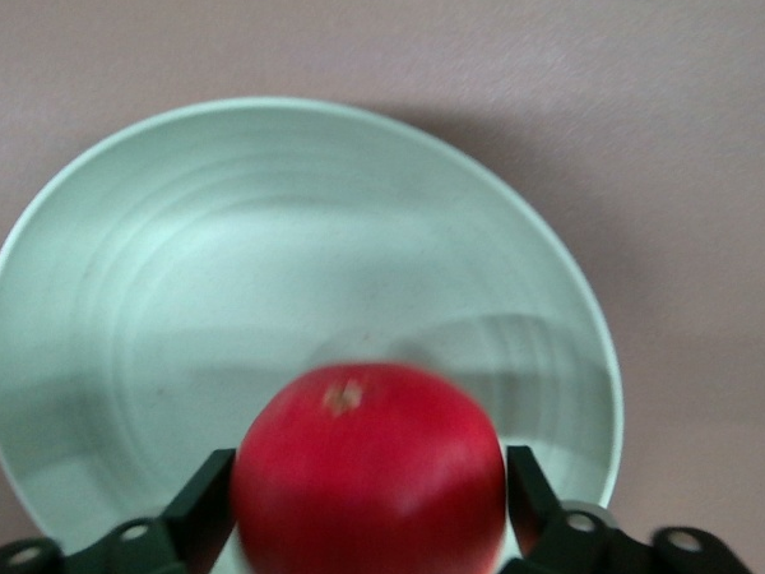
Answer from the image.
**Question:** Looking at this photo directly, which side of the picture is the plate at (237, 244) on, left or right? Return JSON.
**Answer:** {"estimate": "left"}

**Question:** Suppose the plate at (237, 244) gets bumped leftward in the photo. Does that move it toward the centre? Return JSON.
**Answer:** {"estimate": "no"}

